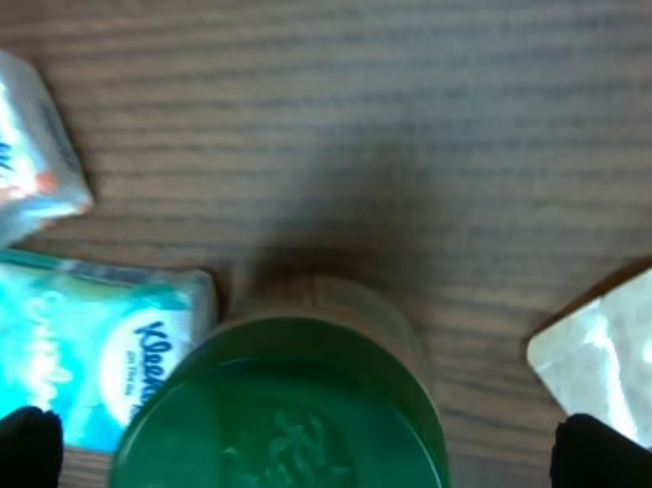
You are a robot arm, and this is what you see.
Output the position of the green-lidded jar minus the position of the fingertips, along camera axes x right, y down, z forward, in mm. (-7, 9, 14)
